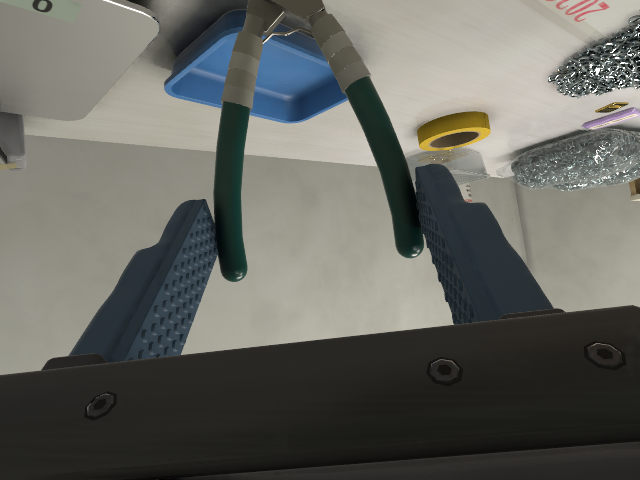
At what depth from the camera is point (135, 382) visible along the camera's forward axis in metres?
0.066

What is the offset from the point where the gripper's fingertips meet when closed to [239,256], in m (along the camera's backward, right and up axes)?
(-0.001, -0.026, -0.018)

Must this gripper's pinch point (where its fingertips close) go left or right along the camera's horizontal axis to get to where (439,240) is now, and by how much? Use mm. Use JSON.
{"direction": "right", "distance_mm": 34}

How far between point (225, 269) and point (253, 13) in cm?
9.1

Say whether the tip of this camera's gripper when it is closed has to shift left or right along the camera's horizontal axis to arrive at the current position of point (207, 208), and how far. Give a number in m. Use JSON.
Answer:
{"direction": "left", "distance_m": 0.037}

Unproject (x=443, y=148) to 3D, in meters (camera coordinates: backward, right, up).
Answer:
(-0.737, 0.214, 0.158)

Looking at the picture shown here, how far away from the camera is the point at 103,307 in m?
0.106

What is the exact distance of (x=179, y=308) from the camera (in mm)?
117

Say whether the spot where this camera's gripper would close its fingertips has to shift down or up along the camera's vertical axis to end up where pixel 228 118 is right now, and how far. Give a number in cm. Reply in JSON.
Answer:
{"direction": "up", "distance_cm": 3.1}

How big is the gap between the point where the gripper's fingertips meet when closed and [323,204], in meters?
1.358

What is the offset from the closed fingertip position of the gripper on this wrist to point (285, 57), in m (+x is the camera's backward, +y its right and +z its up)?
(-0.262, -0.031, 0.166)

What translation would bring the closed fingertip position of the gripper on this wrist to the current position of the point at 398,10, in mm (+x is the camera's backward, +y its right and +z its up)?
(-212, 70, 185)

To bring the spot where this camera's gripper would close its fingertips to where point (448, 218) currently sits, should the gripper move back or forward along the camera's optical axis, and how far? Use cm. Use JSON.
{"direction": "back", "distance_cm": 3.9}

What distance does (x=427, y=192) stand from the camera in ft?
0.416

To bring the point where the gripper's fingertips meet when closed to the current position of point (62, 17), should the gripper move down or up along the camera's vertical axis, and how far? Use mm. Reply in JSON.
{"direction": "up", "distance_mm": 141}

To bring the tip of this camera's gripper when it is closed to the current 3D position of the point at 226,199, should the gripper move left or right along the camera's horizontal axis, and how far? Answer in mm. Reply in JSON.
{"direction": "left", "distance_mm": 30}

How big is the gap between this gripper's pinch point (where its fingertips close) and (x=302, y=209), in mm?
1296

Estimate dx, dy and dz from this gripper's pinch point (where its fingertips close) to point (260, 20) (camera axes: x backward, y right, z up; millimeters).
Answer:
(6, -18, 64)
